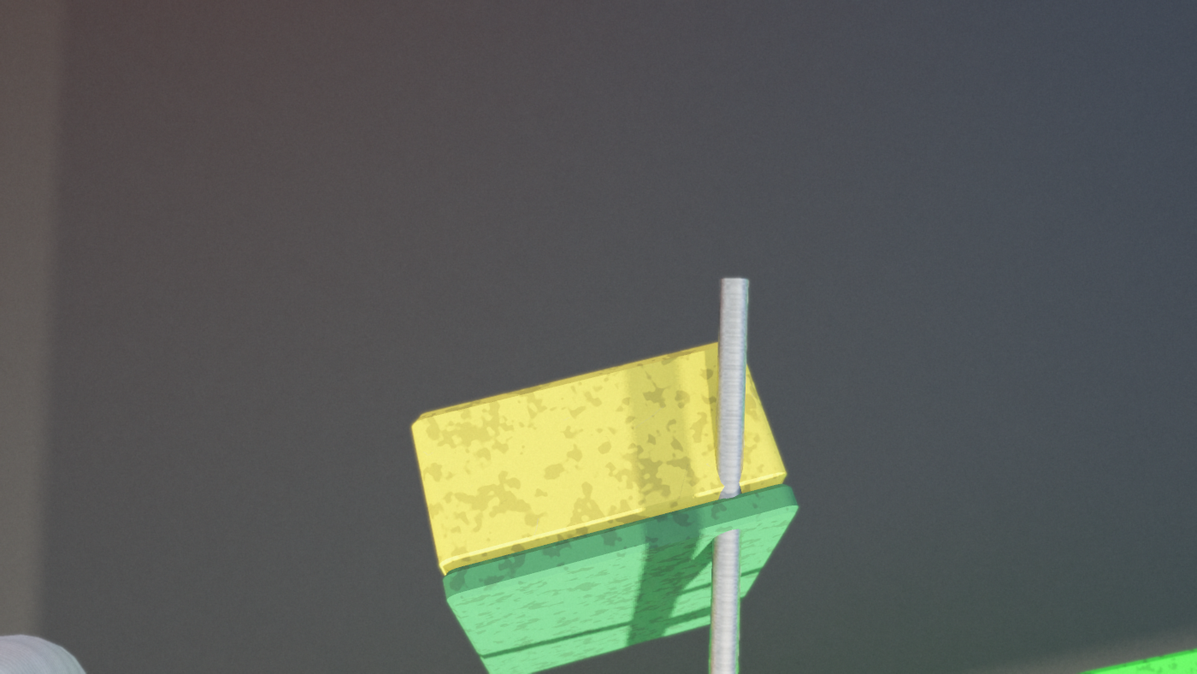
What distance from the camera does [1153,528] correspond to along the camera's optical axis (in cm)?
138.3

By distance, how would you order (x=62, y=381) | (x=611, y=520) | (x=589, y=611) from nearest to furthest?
(x=611, y=520) → (x=589, y=611) → (x=62, y=381)

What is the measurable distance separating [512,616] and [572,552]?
0.103 feet

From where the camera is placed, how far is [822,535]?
4.504 feet

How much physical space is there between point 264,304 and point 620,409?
1391 mm

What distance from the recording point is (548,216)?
1585 millimetres

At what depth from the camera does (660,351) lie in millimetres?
1488

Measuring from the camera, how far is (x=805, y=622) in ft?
4.340

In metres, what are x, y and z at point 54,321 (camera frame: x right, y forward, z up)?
(-0.782, 1.495, 0.023)

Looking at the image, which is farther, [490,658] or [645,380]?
[490,658]

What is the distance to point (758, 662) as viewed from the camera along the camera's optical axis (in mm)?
1300

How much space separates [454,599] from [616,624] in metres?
0.076

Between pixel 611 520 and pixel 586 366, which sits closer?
pixel 611 520

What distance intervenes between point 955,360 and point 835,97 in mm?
486

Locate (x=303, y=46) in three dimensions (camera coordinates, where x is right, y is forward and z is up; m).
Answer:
(-0.488, 1.725, 0.481)

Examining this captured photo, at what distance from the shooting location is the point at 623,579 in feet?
0.713

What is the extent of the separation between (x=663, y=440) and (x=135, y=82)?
1719 mm

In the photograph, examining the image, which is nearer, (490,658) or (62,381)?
(490,658)

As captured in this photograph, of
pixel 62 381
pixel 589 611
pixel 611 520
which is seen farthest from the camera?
pixel 62 381

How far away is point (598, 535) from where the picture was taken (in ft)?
0.656

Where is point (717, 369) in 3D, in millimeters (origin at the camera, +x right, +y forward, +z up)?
(24, 208, -7)

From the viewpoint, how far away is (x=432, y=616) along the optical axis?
4.329 ft

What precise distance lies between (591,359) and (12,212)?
0.909 metres
